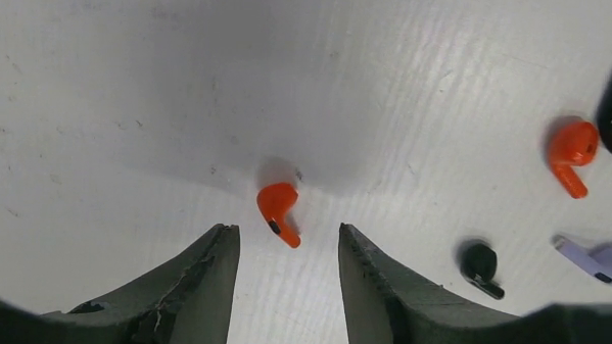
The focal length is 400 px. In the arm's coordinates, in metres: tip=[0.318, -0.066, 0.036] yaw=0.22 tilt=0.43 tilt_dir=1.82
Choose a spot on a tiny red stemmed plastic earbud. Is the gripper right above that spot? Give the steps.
Tiny red stemmed plastic earbud: at (277, 199)
Spot straight below the gripper: (286, 210)
Offset right in the image ~ -0.004 m
Offset up in the image ~ 0.005 m
Image right, in the arm's axes = (cos(yaw), sin(yaw)) = (cos(0.22), sin(0.22)) = (0.976, 0.218)
Image up, in the arm's axes = (-sin(yaw), cos(yaw)) = (-0.218, 0.976)
Move = offset right * image right + offset up * image up = -0.004 * (0.976, 0.218) + 0.005 * (-0.218, 0.976) = (-0.005, 0.004) m
Target = tip + move = (0.318, -0.066) + (-0.005, 0.004) = (0.313, -0.062) m
Distance to move = sqrt((-0.005)**2 + 0.004**2) = 0.006 m
Lined up (within 0.02 m)? 0.006 < 0.02, so yes
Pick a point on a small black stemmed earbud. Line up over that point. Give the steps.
Small black stemmed earbud: at (479, 256)
Spot straight below the gripper: (286, 210)
Offset right in the image ~ 0.081 m
Offset up in the image ~ -0.019 m
Image right, in the arm's axes = (cos(yaw), sin(yaw)) = (cos(0.22), sin(0.22)) = (0.976, 0.218)
Image up, in the arm's axes = (-sin(yaw), cos(yaw)) = (-0.218, 0.976)
Move = offset right * image right + offset up * image up = 0.081 * (0.976, 0.218) + (-0.019) * (-0.218, 0.976) = (0.083, -0.001) m
Target = tip + move = (0.318, -0.066) + (0.083, -0.001) = (0.401, -0.067) m
Distance to move = sqrt(0.083**2 + (-0.001)**2) = 0.083 m
Lined up already (within 0.02 m)? 0.083 >= 0.02, so no
